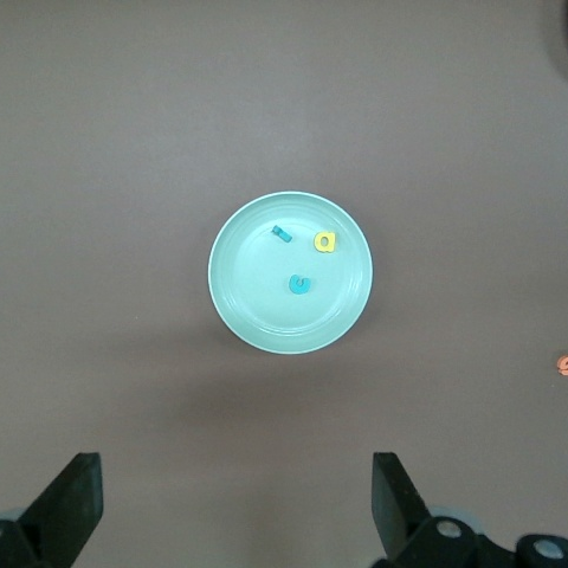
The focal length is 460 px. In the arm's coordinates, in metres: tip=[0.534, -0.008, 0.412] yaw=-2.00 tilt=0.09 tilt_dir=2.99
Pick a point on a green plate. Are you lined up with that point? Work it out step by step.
Green plate: pixel (265, 312)
Spot straight below the gripper: (251, 281)
Error right in the image ≈ 0.017 m
Error up in the image ≈ -0.040 m
Image right, in the arm's axes = (cos(yaw), sin(yaw)) = (cos(-2.00), sin(-2.00)) = (-0.416, -0.909)
Image up, in the arm's axes = (-sin(yaw), cos(yaw)) = (0.909, -0.416)
Move = error right × image right + error up × image up = 0.017 × (-0.416, -0.909) + (-0.040) × (0.909, -0.416) = (-0.043, 0.001) m
New position = tip + move = (0.534, -0.008) + (-0.043, 0.001) = (0.491, -0.007) m
Distance to move = √((-0.043)² + 0.001²) = 0.043 m
Lined up (within 0.02 m)? 0.043 ≥ 0.02, so no
